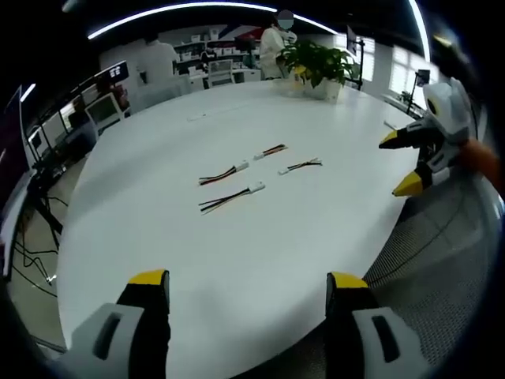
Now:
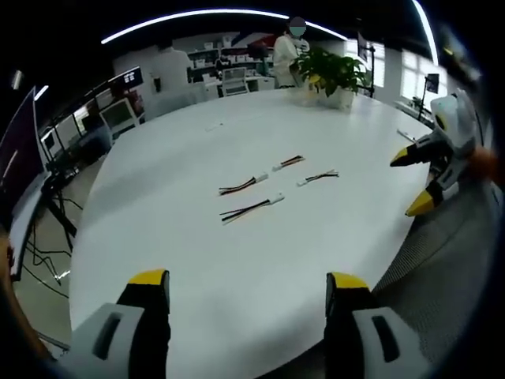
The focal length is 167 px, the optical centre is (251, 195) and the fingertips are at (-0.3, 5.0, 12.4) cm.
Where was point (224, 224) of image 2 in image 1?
[203, 214]
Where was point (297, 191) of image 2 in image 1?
[279, 179]
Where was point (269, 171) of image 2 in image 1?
[250, 160]
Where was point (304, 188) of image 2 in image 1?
[286, 176]
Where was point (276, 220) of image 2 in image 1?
[257, 210]
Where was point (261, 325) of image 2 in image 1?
[250, 318]
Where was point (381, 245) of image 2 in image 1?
[369, 235]
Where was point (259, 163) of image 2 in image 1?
[241, 153]
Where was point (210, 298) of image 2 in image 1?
[194, 290]
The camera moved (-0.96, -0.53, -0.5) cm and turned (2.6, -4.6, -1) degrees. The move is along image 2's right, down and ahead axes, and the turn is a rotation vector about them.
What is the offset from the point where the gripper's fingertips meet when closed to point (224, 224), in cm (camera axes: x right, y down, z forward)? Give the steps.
Same point in image 1: (203, 214)
Lens distortion: small
Corrected for the turn = (203, 214) rotated by (-2.6, 4.6, 1) degrees = (217, 221)
Parallax in x = 217 − 224 = -7 px, too small to triangulate
Depth ≈ 23.3 cm
Right of the camera = (x − centre x) × depth ÷ focal length = (224 − 251) × 23.3 ÷ 167 = -3.8 cm
Down from the camera = (y − centre y) × depth ÷ focal length = (224 − 195) × 23.3 ÷ 167 = 4.0 cm
Offset = (right, down, depth) − fingertips = (-3.8, 4.0, 23.3) − (-0.3, 5.0, 12.4) = (-3.5, -1.0, 10.9) cm
Is that point where the fingertips would close? no
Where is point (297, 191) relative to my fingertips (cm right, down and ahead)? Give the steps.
Same point in image 1: (279, 179)
Lens distortion: small
Corrected for the turn = (279, 179) rotated by (-2.6, 4.6, 1) degrees = (293, 187)
Parallax in x = 293 − 297 = -4 px, too small to triangulate
Depth ≈ 27.0 cm
Right of the camera ≈ 7.7 cm
Down from the camera ≈ -0.7 cm
Offset = (right, down, depth) − fingertips = (7.7, -0.7, 27.0) − (-0.3, 5.0, 12.4) = (8.0, -5.7, 14.6) cm
Is that point where the fingertips would close? no
